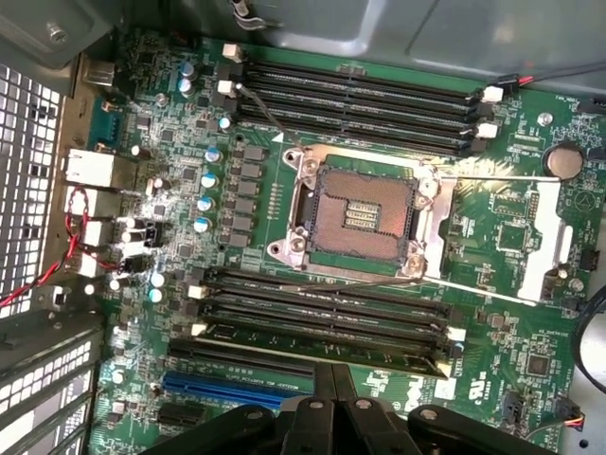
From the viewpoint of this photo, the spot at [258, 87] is 219 mm away.
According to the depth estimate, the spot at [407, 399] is 225 mm from the camera.
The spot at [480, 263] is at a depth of 223 mm.
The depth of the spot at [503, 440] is 86 mm.
